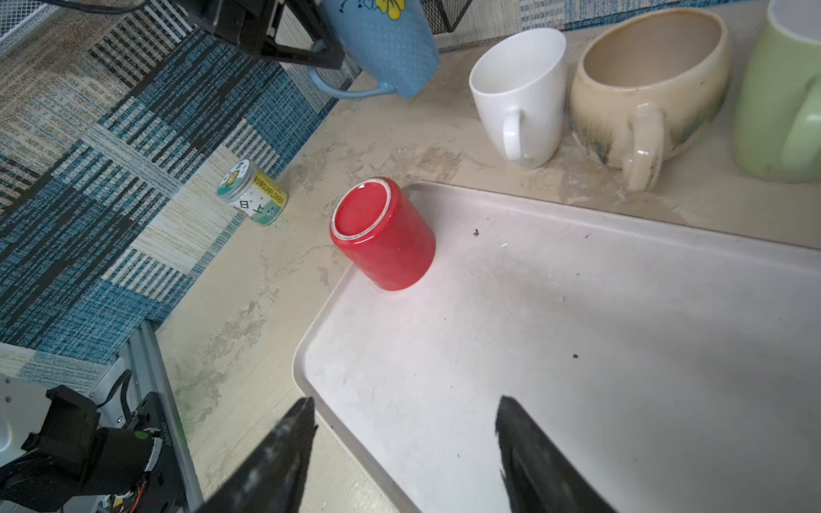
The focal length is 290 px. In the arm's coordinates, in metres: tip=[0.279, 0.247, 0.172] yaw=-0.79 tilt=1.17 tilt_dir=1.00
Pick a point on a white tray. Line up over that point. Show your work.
White tray: pixel (680, 412)
Where the gripper would land: (506, 458)
Offset right in the image ~ 0.109 m
Offset up in the image ~ 0.019 m
Image right, in the arm's axes = (cos(yaw), sin(yaw)) = (cos(-0.79), sin(-0.79)) = (0.704, -0.710)
Image up, in the arm's axes = (-sin(yaw), cos(yaw)) = (0.710, 0.704)
Move = offset right * image right + offset up * image up = 0.109 * (0.704, -0.710) + 0.019 * (0.710, 0.704) = (0.090, -0.064) m
New position = tip + move = (0.279, 0.247) + (0.090, -0.064) = (0.369, 0.183) m
Length of the move = sqrt(0.090**2 + (-0.064)**2) = 0.110 m
Already lined up (within 0.02 m)? 0.110 >= 0.02, so no
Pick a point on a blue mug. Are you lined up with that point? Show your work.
Blue mug: pixel (383, 34)
Where the gripper would land: (506, 458)
Offset right in the image ~ -0.011 m
Offset up in the image ~ 0.266 m
Image right, in the arm's axes = (cos(yaw), sin(yaw)) = (cos(-0.79), sin(-0.79)) = (0.704, -0.710)
Image up, in the arm's axes = (-sin(yaw), cos(yaw)) = (0.710, 0.704)
Move = offset right * image right + offset up * image up = -0.011 * (0.704, -0.710) + 0.266 * (0.710, 0.704) = (0.181, 0.195) m
New position = tip + move = (0.279, 0.247) + (0.181, 0.195) = (0.460, 0.442) m
Length of the move = sqrt(0.181**2 + 0.195**2) = 0.266 m
Lined up (within 0.02 m)? 0.266 >= 0.02, so no
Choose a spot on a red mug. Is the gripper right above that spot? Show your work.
Red mug: pixel (380, 232)
Where the gripper would land: (506, 458)
Offset right in the image ~ -0.064 m
Offset up in the image ~ 0.158 m
Image right, in the arm's axes = (cos(yaw), sin(yaw)) = (cos(-0.79), sin(-0.79)) = (0.704, -0.710)
Image up, in the arm's axes = (-sin(yaw), cos(yaw)) = (0.710, 0.704)
Move = offset right * image right + offset up * image up = -0.064 * (0.704, -0.710) + 0.158 * (0.710, 0.704) = (0.067, 0.157) m
New position = tip + move = (0.279, 0.247) + (0.067, 0.157) = (0.346, 0.404) m
Length of the move = sqrt(0.067**2 + 0.157**2) = 0.171 m
Lined up (within 0.02 m)? 0.171 >= 0.02, so no
